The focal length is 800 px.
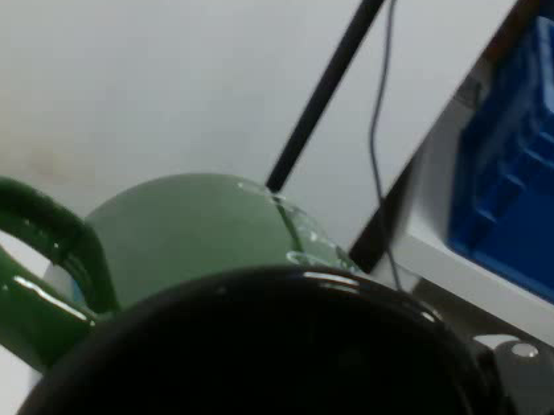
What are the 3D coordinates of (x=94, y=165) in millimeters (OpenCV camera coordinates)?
(-252, -58, 1101)

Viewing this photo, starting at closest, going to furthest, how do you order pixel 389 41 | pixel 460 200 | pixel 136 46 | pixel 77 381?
pixel 77 381 → pixel 389 41 → pixel 136 46 → pixel 460 200

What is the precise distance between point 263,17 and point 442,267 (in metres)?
0.387

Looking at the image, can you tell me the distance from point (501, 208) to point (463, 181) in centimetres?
15.0

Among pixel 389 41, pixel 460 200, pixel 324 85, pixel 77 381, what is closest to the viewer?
pixel 77 381

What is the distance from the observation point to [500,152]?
1.062 metres

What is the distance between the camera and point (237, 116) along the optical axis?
3.371ft

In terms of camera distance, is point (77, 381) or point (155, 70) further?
point (155, 70)

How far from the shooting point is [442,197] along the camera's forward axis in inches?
44.94

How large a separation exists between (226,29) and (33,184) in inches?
14.90

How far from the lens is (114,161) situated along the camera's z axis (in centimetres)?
109.2

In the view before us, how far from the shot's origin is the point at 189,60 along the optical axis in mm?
992

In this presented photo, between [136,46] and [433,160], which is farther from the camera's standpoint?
[433,160]

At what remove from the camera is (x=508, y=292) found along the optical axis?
103.5 centimetres

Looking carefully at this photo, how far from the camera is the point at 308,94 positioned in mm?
997

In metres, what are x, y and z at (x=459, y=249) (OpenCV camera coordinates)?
(0.234, 0.054, 1.040)

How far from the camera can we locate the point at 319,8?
0.936 m

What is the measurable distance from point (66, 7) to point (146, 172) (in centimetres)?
24.1

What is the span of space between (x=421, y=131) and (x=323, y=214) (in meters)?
0.173

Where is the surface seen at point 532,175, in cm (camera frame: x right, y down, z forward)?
(30.3, -3.8, 97.3)

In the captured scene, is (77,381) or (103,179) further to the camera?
(103,179)

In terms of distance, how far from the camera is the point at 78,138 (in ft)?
3.534

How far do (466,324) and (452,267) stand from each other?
0.351 metres
